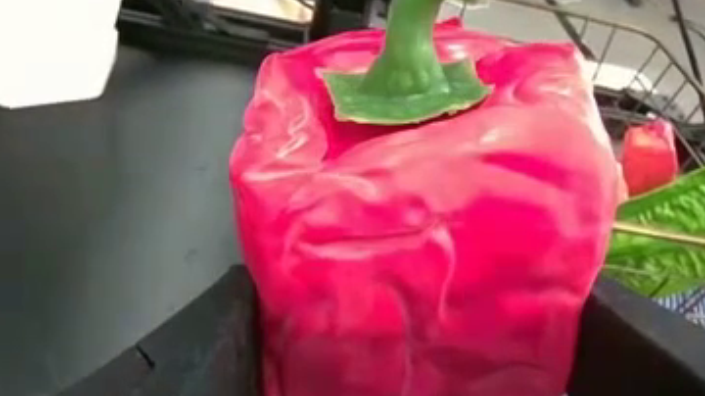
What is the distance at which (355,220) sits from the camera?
8.3 cm

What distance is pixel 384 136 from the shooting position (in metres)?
0.090

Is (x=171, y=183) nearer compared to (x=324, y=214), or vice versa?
(x=324, y=214)

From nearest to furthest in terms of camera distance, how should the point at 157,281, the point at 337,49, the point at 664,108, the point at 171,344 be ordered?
1. the point at 171,344
2. the point at 337,49
3. the point at 157,281
4. the point at 664,108

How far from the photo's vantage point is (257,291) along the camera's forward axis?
3.64 inches

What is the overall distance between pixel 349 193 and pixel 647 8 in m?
4.055

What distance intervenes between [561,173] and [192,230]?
1.089 feet

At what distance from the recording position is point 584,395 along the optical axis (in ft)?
0.303

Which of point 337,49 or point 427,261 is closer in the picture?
point 427,261

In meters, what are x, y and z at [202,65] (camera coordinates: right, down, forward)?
(-0.129, -0.114, 0.550)

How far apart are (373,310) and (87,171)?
0.370 m

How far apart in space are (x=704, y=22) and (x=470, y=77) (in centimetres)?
427.1

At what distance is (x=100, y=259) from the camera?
0.356m

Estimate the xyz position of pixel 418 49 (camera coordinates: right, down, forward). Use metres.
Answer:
(0.010, -0.022, 0.092)

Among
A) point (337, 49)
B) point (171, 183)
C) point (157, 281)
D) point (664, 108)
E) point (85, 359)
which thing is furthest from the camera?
point (664, 108)

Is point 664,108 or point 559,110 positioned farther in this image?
point 664,108

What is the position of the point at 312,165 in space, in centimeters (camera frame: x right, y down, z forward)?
(-0.6, -0.5, 8.8)

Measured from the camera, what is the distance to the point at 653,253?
1.063 feet

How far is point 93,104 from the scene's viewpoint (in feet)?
1.542

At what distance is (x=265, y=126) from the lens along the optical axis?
0.310 ft

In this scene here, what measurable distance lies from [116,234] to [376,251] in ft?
1.063

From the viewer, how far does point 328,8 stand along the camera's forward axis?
0.565 m

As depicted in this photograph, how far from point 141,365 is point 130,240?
32.0 centimetres
